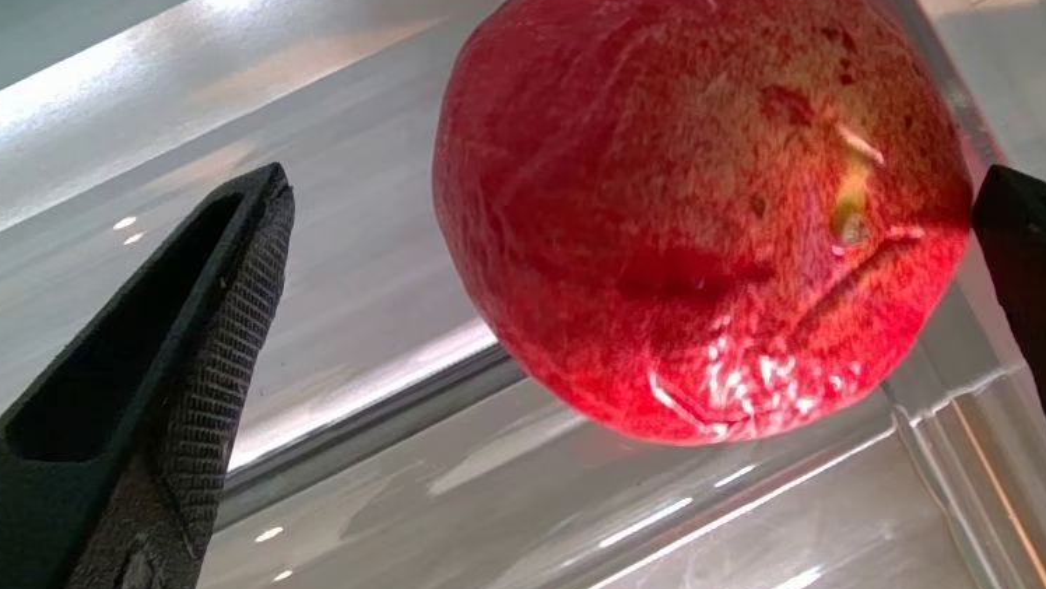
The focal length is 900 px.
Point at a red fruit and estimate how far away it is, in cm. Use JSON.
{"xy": [706, 186], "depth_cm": 10.1}
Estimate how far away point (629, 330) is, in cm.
10.6
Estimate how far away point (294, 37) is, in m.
0.126
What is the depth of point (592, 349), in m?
0.109
